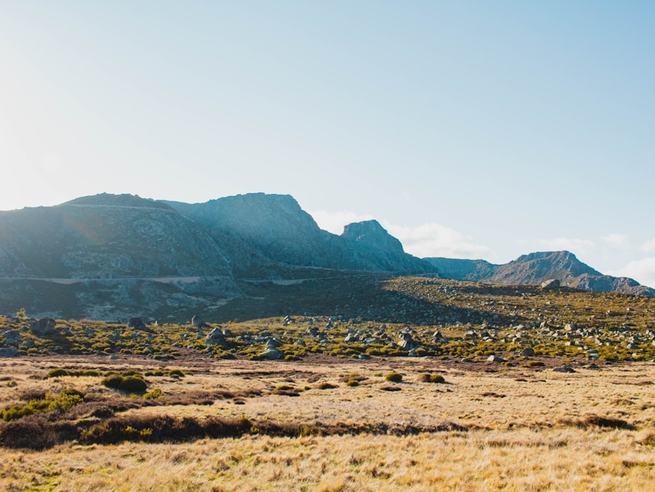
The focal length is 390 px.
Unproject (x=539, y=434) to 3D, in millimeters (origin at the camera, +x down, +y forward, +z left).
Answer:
(9432, 19016, -10634)

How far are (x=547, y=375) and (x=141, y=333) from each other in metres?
65.1

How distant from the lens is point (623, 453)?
581 inches

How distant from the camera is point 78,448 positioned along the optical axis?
617 inches

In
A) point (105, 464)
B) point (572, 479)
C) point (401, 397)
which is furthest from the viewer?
point (401, 397)

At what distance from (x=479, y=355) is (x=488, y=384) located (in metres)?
20.3

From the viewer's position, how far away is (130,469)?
13350 mm

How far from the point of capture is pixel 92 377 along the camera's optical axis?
32045mm

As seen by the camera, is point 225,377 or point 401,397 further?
point 225,377

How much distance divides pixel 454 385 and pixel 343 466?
24358mm

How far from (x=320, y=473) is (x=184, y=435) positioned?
814 centimetres

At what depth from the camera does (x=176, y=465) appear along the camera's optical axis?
14.0m

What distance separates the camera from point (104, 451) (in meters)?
15.4

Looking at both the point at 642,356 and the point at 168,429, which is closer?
the point at 168,429

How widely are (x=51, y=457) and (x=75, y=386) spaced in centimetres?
1469

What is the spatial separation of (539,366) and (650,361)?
1449 cm

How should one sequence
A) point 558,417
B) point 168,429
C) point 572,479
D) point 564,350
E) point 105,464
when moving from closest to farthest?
point 572,479 → point 105,464 → point 168,429 → point 558,417 → point 564,350

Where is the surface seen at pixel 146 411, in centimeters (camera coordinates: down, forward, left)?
(899, 2113, 976)

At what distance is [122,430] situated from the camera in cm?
1768

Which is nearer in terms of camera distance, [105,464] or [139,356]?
[105,464]

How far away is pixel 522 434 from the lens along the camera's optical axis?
18949 millimetres

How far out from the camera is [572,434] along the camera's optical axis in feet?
61.3

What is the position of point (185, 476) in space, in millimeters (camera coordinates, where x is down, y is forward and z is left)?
(7647, 12901, 4688)
